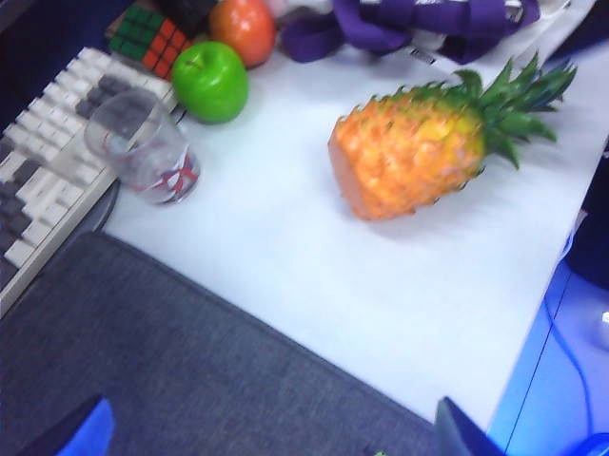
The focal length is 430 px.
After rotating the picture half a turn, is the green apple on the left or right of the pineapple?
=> right
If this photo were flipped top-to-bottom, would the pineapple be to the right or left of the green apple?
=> right
